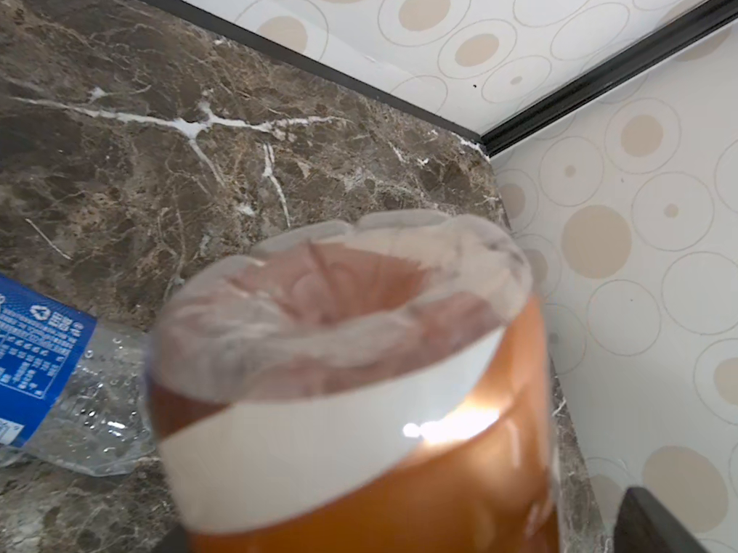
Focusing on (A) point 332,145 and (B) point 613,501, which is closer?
(A) point 332,145

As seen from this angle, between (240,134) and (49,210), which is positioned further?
(240,134)

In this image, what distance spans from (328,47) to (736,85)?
0.525 metres

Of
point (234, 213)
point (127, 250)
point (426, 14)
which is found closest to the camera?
point (127, 250)

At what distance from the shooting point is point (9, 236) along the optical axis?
26.9cm

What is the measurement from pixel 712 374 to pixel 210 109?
0.660 m

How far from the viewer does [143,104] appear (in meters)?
0.343

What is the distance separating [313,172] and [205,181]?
0.357 ft

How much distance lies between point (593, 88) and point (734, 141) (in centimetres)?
19.9

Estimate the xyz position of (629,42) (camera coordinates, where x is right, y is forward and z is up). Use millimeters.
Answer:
(368, 629, 309)

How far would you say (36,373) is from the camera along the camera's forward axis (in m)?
0.209

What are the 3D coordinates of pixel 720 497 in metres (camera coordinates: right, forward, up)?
(0.457, 0.604, -0.268)

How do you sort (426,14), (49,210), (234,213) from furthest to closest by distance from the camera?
(426,14) → (234,213) → (49,210)

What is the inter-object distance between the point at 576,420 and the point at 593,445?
0.039 m

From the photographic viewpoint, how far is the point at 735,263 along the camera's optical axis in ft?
1.905

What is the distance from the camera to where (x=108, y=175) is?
0.312 m

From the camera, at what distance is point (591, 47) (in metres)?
0.622

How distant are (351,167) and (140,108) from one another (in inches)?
7.84

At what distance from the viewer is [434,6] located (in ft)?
1.642

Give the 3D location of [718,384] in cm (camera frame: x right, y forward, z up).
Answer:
(45.9, 60.1, -13.2)

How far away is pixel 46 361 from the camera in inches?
8.35

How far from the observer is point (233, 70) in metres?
0.412

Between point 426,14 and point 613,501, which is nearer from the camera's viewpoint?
point 426,14
